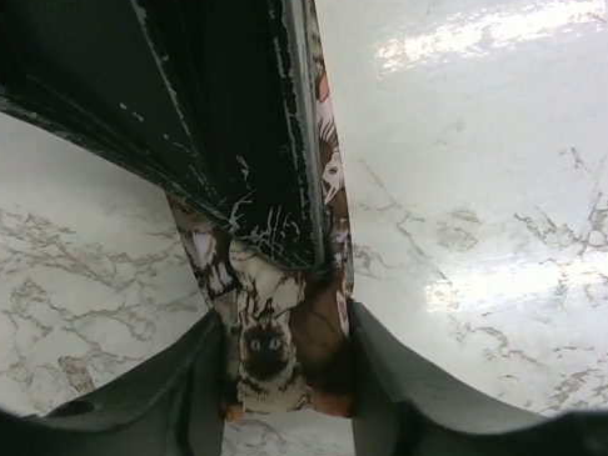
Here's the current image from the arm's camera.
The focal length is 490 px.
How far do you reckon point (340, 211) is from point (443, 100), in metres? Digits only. 0.045
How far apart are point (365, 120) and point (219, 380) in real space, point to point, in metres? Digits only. 0.084
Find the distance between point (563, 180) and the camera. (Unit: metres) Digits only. 0.142
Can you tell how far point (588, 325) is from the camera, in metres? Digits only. 0.145
